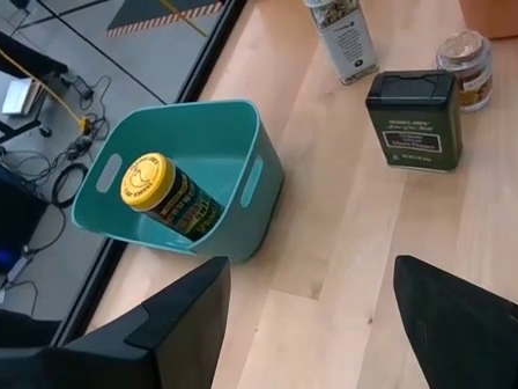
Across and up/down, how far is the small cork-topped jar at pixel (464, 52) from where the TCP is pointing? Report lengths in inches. right 5.2 inches and up 2.9 inches
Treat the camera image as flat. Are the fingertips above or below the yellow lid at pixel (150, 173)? below
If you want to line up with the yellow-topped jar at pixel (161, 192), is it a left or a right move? left
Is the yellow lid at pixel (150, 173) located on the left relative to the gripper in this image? yes
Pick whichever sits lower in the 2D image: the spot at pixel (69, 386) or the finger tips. the spot at pixel (69, 386)
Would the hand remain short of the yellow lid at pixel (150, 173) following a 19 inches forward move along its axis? no
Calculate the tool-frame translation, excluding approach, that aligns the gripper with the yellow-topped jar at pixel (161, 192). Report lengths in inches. left 3.9 inches and down 1.2 inches
